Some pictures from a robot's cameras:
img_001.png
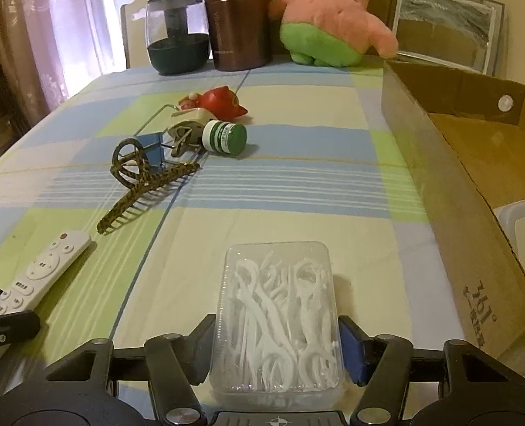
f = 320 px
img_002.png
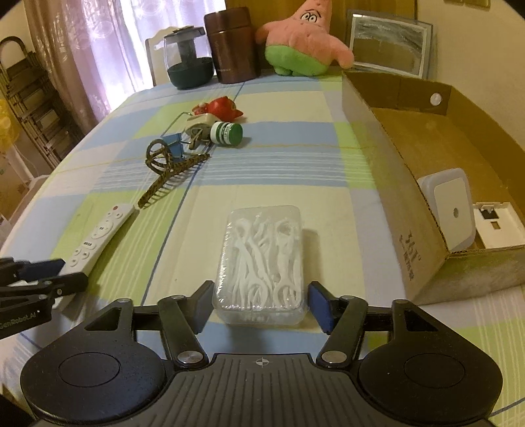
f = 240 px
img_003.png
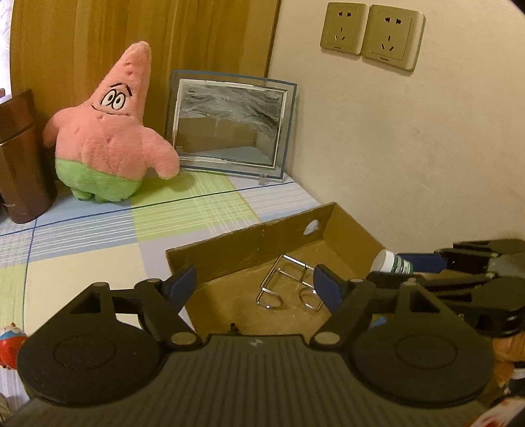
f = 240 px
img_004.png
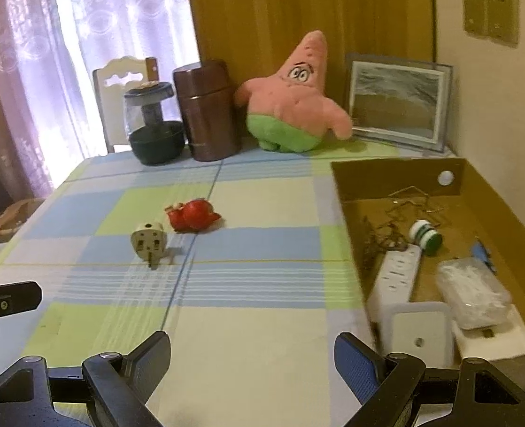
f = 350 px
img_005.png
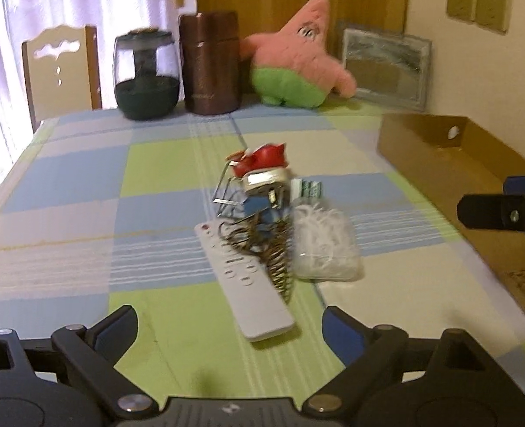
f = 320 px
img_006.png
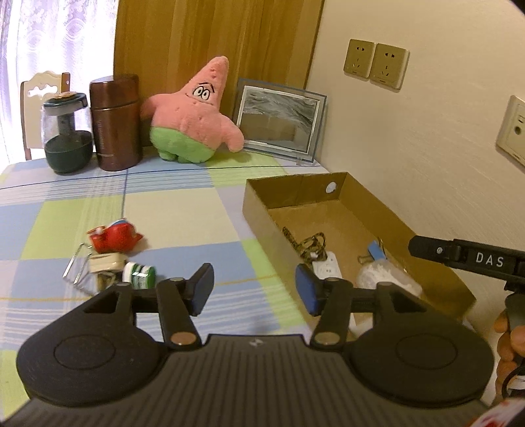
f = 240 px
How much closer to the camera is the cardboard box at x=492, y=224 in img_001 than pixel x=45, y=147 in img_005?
345 mm
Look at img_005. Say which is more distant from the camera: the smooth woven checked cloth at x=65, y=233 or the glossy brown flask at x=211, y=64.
the glossy brown flask
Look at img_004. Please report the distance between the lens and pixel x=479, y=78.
around 482 mm
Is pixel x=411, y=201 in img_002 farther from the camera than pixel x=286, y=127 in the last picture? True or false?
false
